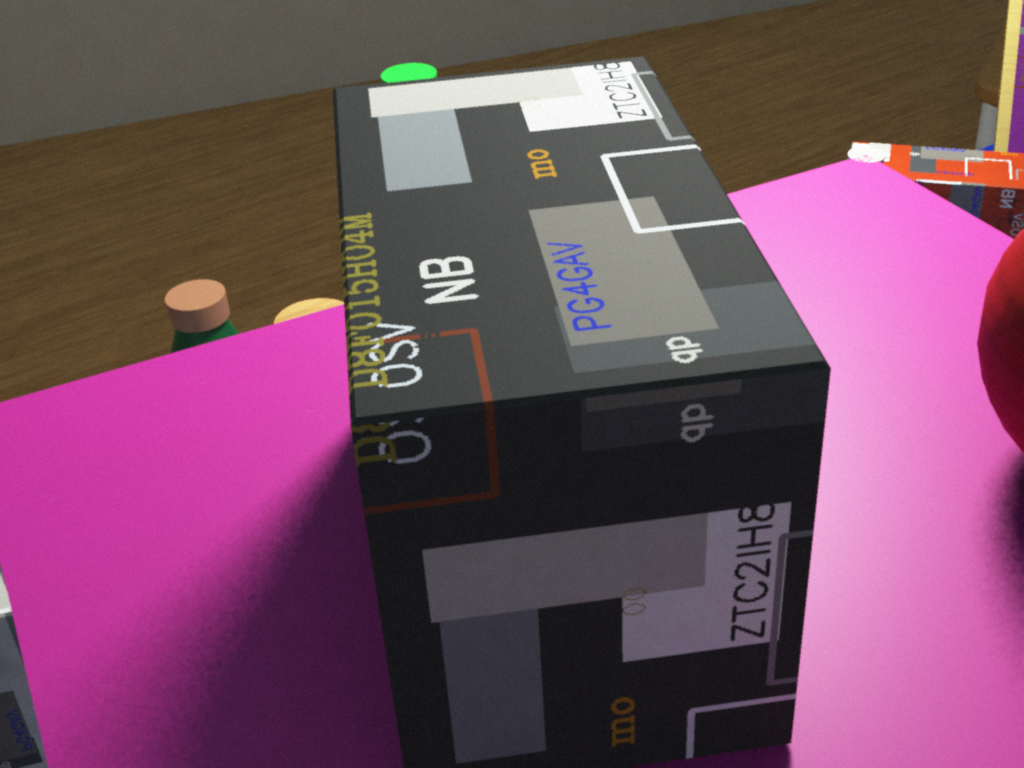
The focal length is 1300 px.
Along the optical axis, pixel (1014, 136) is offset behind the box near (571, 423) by 79 centimeters.
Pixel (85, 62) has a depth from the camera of 291 centimeters.
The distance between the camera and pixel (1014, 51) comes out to 96 centimeters.
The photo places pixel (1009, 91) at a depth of 96 centimeters.
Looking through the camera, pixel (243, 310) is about 230 centimeters away.
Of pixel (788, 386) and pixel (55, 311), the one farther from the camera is pixel (55, 311).
